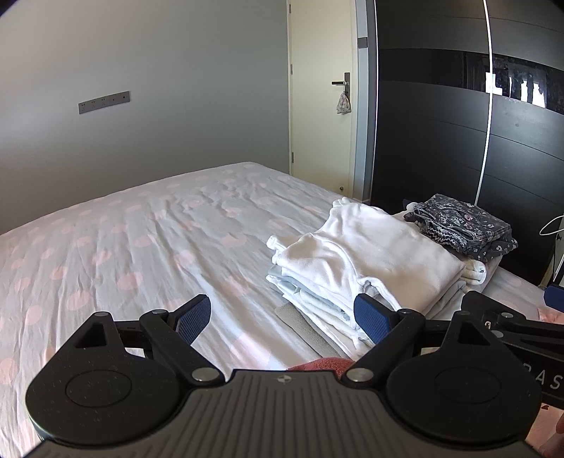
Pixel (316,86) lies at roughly 1.923 meters from the camera.
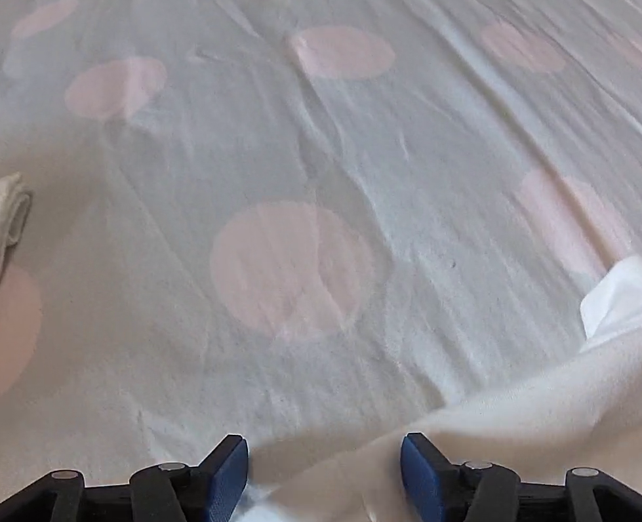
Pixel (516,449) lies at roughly 0.145 meters from the camera.
